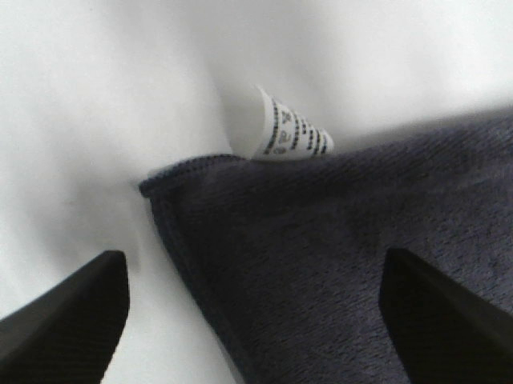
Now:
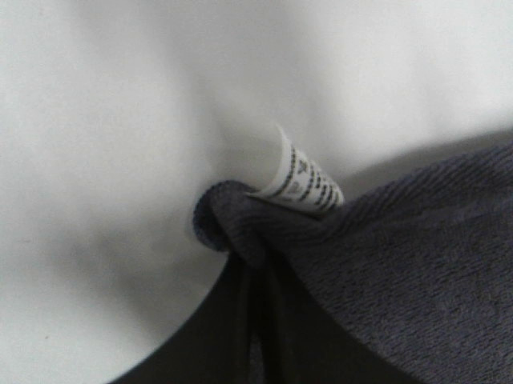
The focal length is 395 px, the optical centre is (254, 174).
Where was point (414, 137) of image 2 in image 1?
[415, 109]
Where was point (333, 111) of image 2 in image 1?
[339, 83]
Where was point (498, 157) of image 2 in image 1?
[494, 128]
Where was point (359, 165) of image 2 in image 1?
[363, 134]
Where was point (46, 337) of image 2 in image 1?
hidden
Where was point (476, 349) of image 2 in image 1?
hidden
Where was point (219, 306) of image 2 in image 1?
on the gripper
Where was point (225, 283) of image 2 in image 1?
on the gripper
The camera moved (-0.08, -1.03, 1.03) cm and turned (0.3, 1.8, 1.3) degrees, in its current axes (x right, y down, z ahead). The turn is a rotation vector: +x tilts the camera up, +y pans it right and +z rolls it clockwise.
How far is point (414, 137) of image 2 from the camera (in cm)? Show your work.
Match in image 1: (415, 109)
Lens distortion: small
Corrected for the turn = (415, 109) rotated by (-0.3, -1.8, -1.3) degrees = (399, 108)
Shift in y = 108 - 137 = -29 px
Pixels from centre = 108 - 174 = -66 px
Depth = (focal length * move down - pixels from centre * move ahead) / shift = (395 * (-1.03) - (-66) * 1.03) / (-29) = (-406.85 - (-67.98)) / (-29) = -338.87 / (-29) = 11.7 cm
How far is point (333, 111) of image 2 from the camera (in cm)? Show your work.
Match in image 1: (339, 83)
Lens distortion: small
Corrected for the turn = (339, 83) rotated by (-0.3, -1.8, -1.3) degrees = (324, 84)
Shift in y = 84 - 111 = -27 px
Pixels from centre = 84 - 174 = -90 px
Depth = (focal length * move down - pixels from centre * move ahead) / shift = (395 * (-1.03) - (-90) * 1.03) / (-27) = (-406.85 - (-92.7)) / (-27) = -314.15 / (-27) = 11.6 cm
